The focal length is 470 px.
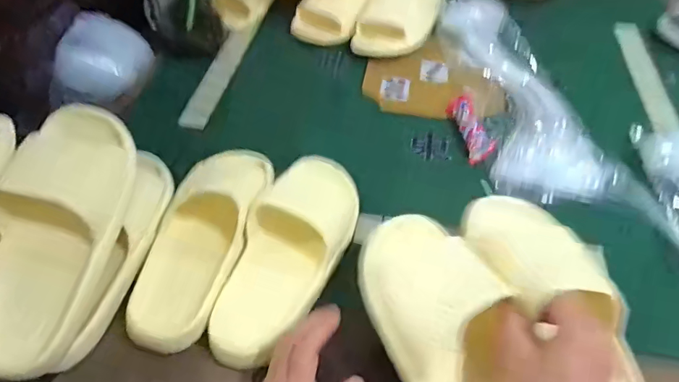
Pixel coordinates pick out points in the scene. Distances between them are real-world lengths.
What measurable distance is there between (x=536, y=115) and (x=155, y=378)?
1.900 feet

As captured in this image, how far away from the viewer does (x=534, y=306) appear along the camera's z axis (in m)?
0.38

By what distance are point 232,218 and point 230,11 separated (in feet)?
1.52

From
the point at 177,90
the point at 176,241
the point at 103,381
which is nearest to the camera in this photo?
the point at 103,381

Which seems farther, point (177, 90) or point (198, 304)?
point (177, 90)

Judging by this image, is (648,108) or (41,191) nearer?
(41,191)

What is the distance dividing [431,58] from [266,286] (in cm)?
50.1

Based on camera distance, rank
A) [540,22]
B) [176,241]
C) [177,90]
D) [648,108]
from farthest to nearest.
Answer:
1. [540,22]
2. [177,90]
3. [648,108]
4. [176,241]

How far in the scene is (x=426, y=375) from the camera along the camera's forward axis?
37.8 centimetres

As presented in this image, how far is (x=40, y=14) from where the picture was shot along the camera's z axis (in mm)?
622

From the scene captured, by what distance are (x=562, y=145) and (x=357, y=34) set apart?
0.38 meters

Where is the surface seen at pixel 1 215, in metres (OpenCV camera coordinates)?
(-0.308, 0.023, 0.431)

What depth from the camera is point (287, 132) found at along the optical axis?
76.8 centimetres

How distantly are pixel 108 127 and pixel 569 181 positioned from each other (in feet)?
1.73

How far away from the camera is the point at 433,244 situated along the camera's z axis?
0.45 meters

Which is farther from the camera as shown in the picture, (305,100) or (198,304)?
(305,100)

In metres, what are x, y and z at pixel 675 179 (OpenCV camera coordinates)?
(0.410, -0.014, 0.580)

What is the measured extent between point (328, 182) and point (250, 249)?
112mm

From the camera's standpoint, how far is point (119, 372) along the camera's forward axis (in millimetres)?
429

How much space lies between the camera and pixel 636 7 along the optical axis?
1049 mm

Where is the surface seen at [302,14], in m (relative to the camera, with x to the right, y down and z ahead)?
(-0.065, -0.309, 0.828)

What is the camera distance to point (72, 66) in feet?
2.21

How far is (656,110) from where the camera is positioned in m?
0.69
